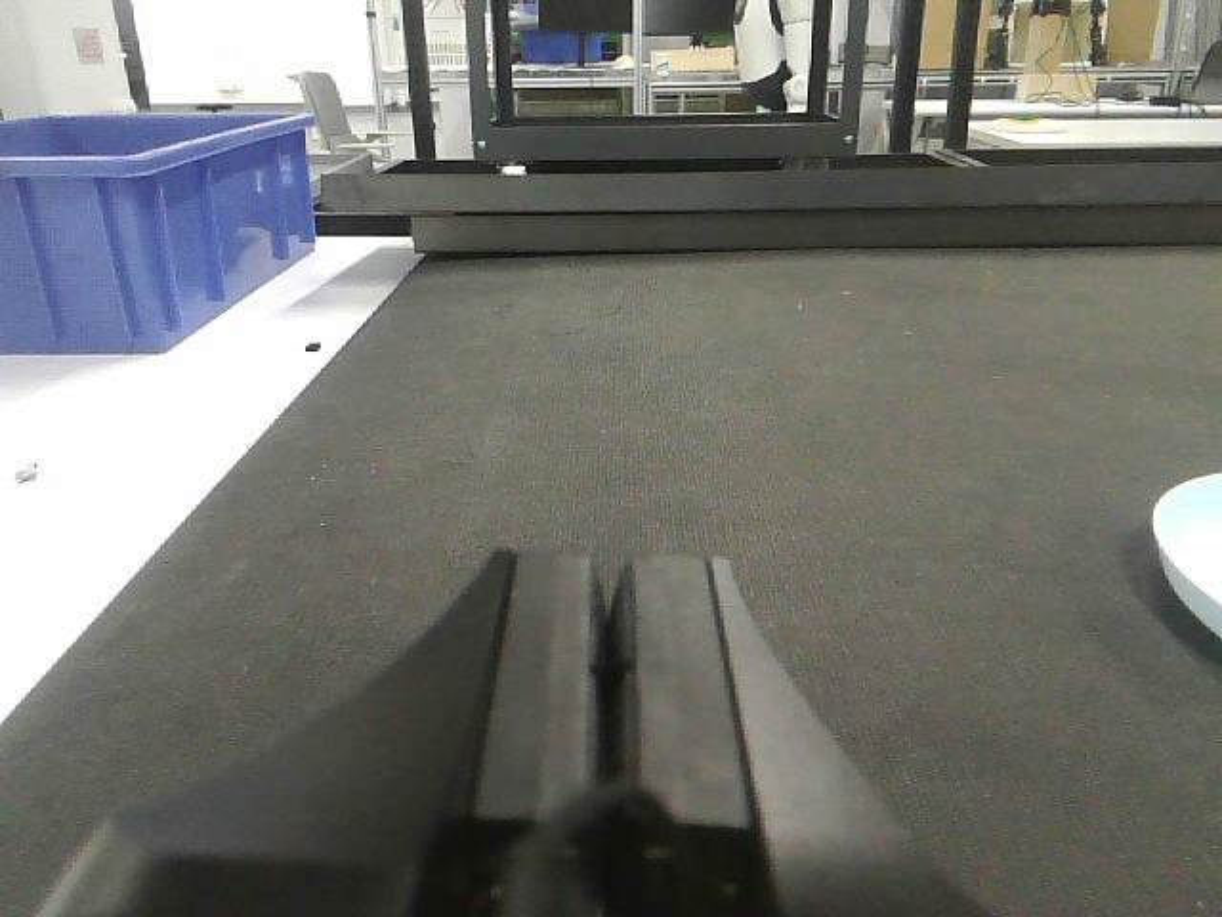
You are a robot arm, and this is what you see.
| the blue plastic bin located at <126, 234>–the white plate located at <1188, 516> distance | 30.3 inches |
